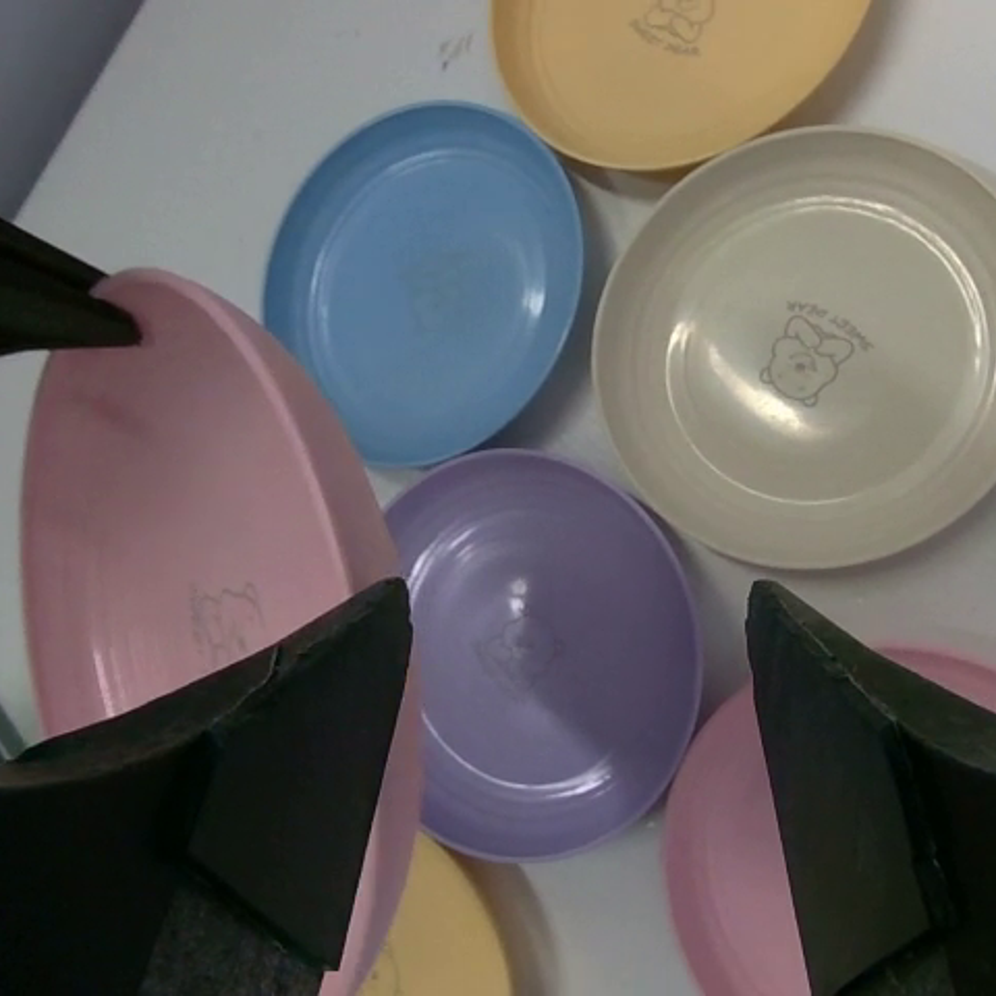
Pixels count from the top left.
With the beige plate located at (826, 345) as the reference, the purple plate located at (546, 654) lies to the left in the picture.
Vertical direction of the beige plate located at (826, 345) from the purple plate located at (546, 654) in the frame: up
